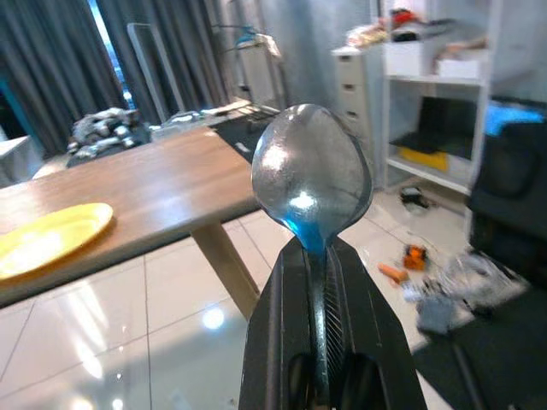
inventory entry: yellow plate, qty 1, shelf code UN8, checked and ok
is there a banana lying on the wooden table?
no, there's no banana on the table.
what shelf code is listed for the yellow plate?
shelf code UN8
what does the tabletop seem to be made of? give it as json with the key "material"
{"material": "wood"}
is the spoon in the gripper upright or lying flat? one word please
upright
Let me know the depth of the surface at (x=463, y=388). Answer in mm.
816
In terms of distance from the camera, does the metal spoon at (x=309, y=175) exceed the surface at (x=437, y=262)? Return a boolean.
False
